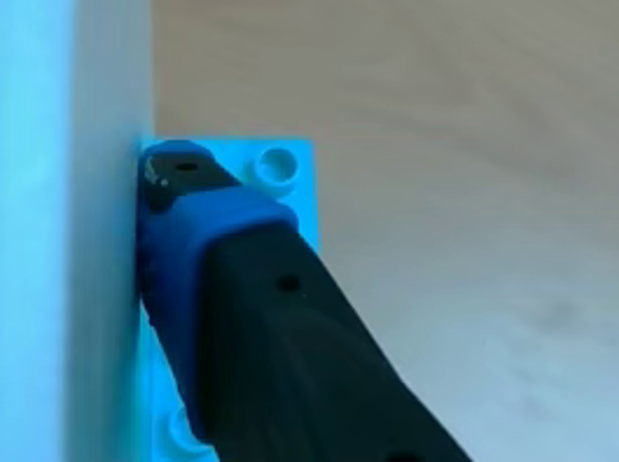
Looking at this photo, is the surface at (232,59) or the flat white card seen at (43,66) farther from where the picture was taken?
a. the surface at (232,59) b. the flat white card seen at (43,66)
a.
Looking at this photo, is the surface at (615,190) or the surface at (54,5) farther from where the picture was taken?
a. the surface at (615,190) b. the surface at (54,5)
a.
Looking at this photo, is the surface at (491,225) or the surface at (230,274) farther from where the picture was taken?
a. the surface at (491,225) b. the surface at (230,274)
a.
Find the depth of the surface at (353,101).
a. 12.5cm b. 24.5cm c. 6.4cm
b.
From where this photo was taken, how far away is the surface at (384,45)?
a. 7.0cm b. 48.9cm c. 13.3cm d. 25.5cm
d.
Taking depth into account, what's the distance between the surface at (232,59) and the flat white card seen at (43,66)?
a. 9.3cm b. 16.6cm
b.
